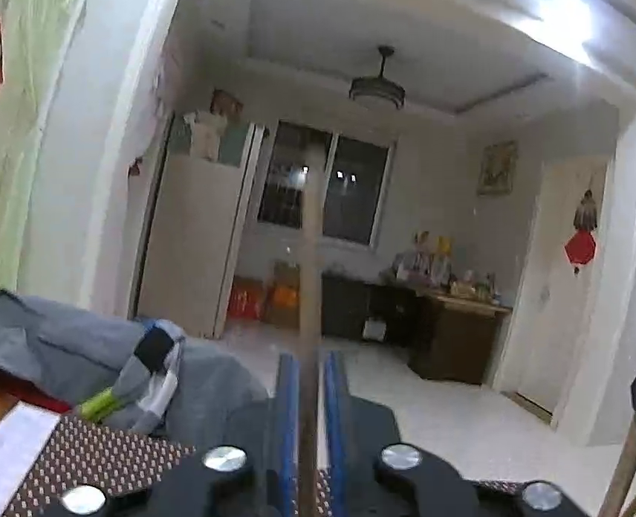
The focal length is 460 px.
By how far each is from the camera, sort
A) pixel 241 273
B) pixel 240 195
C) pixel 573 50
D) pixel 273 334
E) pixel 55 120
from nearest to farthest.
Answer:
pixel 55 120 → pixel 573 50 → pixel 240 195 → pixel 273 334 → pixel 241 273

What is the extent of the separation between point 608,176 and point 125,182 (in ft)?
10.304

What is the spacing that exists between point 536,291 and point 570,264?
38.6 centimetres

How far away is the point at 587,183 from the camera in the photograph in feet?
10.627

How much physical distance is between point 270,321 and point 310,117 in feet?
7.033

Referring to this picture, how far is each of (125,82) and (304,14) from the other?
6.164 feet

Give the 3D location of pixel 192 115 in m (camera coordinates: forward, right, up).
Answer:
(3.353, -0.977, 1.112)

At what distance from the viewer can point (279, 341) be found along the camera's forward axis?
12.555 ft

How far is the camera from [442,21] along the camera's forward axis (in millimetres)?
2365

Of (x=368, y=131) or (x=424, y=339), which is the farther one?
(x=368, y=131)

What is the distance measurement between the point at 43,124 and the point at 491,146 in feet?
13.631

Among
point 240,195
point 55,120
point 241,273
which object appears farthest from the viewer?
point 241,273

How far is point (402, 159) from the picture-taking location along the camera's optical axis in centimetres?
483.3

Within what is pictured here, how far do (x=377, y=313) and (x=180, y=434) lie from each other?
411.8 cm

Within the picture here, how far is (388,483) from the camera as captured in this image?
0.246 ft

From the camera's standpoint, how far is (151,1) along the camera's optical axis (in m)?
1.846

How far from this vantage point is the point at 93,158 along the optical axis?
185.5 cm

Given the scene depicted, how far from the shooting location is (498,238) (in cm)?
407.8

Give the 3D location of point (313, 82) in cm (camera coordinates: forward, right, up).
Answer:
(455.1, -3.5, 183.4)

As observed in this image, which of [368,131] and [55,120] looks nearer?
[55,120]

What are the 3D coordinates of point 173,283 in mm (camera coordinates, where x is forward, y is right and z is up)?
(3386, -1105, -196)

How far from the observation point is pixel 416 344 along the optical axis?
389.6 centimetres
